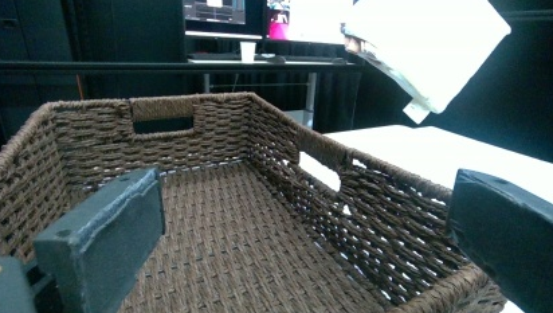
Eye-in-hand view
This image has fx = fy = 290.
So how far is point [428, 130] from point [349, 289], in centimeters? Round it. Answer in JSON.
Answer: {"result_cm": 64}
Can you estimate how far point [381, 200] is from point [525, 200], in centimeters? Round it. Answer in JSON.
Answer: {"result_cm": 18}
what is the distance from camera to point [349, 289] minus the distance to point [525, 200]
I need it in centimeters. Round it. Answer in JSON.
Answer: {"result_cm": 18}
